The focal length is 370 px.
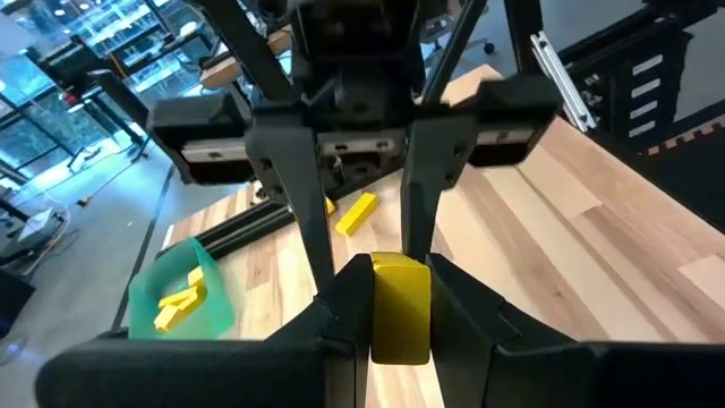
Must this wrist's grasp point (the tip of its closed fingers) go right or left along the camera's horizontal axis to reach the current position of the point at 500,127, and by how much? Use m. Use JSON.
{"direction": "right", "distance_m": 0.054}

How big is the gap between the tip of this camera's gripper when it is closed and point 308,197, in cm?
6.2

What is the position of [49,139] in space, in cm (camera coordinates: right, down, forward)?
(-361.3, -77.0, 413.6)

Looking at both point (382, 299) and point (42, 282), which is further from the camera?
point (42, 282)

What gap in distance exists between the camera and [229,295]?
583 millimetres

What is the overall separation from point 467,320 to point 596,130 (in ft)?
1.736

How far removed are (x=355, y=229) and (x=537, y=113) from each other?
1.345ft

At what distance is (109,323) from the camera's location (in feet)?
7.315

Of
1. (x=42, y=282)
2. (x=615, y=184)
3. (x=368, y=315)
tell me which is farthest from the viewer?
(x=42, y=282)

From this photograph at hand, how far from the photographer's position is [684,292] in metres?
0.320

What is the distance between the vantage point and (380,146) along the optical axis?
17.9cm

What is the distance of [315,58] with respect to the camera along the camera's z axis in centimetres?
16.3

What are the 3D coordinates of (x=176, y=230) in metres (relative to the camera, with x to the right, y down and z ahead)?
(-0.420, 0.051, 0.807)

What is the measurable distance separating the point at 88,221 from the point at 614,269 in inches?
174.90

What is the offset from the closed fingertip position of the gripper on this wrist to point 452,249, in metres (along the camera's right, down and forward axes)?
(0.098, 0.034, 0.349)

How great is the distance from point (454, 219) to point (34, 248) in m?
4.465

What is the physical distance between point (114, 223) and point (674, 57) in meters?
3.882

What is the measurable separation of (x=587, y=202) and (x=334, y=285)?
431 mm

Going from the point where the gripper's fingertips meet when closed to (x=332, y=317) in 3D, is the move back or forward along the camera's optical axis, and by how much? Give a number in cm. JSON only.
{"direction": "back", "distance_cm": 4.3}

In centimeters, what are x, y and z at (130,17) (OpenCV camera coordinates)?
(-233.5, -188.6, 360.1)

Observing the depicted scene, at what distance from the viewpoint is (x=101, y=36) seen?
357.5 cm

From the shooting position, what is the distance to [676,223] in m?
0.362

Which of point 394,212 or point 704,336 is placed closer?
point 704,336

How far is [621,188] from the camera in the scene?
16.37 inches

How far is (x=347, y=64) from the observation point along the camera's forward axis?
16.6 centimetres

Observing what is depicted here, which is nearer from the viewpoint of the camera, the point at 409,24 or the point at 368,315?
the point at 368,315

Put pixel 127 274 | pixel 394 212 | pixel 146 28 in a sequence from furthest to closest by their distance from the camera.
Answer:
pixel 146 28 > pixel 127 274 > pixel 394 212
